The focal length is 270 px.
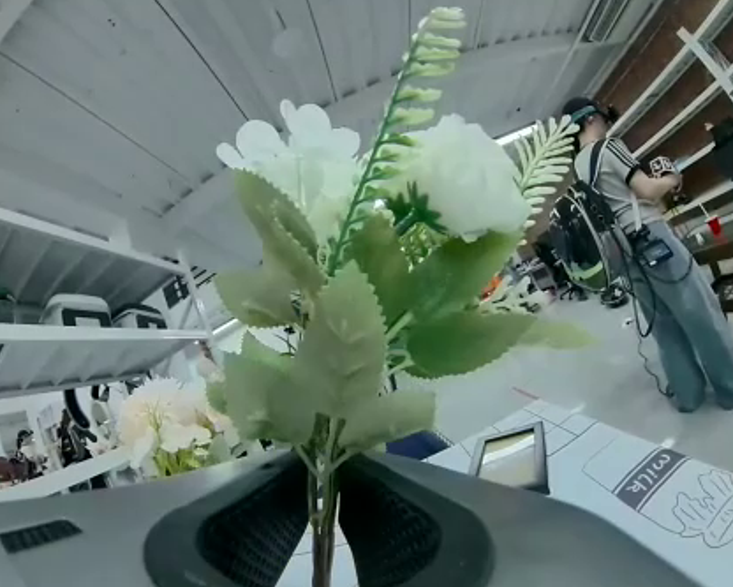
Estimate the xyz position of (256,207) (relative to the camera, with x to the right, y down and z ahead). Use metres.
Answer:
(-0.038, -0.031, 0.087)

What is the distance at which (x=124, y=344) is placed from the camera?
78.2cm

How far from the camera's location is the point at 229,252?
127.24 inches

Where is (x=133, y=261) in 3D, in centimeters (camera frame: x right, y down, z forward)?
(-112.7, -17.9, 100.1)

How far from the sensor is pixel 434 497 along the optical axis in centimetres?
6.1

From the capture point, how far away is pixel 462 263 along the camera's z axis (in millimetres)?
94

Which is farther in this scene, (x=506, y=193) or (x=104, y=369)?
(x=104, y=369)

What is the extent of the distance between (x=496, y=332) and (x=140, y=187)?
2.580 metres

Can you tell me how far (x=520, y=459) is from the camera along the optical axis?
0.330 meters

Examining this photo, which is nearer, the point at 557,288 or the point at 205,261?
the point at 205,261

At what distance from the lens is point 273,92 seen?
5.447 ft

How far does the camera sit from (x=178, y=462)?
13.4 cm

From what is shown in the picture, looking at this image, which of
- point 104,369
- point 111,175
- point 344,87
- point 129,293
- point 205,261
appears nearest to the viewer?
point 104,369

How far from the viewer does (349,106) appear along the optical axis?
6.682 ft

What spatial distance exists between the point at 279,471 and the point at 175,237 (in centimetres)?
288.6

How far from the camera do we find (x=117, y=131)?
1.147m

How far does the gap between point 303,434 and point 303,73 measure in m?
2.324

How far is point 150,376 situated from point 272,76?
221.6 centimetres

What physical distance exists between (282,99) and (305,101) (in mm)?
205

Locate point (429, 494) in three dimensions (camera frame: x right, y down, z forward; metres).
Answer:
(0.019, 0.055, 0.063)

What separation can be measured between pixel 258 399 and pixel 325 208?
72 mm

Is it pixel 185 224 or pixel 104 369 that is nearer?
pixel 104 369

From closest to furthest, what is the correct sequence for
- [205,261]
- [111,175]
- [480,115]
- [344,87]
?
[111,175] < [344,87] < [205,261] < [480,115]
